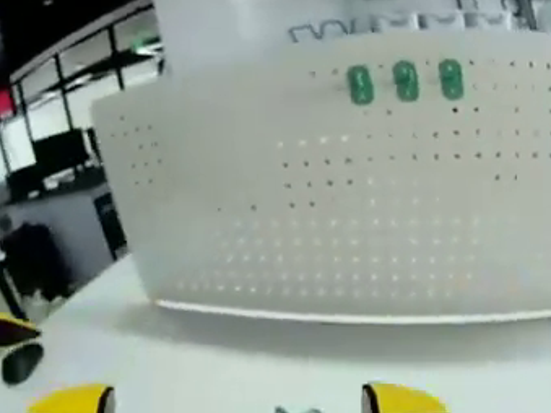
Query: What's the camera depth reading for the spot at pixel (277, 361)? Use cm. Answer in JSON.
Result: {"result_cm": 41.2}
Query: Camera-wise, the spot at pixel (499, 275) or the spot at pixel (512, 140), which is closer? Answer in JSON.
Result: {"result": "spot at pixel (512, 140)"}
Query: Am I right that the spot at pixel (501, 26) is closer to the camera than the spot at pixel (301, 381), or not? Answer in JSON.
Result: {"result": false}
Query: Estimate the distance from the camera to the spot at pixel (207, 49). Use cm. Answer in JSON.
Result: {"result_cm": 262.8}
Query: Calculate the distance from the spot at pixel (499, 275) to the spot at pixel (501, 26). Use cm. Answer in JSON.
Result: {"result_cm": 212.8}
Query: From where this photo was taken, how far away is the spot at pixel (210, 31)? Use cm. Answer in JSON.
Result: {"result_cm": 256.7}
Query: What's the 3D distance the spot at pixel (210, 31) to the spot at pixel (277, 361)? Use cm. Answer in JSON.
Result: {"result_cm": 276.7}
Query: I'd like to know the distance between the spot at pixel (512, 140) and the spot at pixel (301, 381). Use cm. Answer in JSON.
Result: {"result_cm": 37.4}
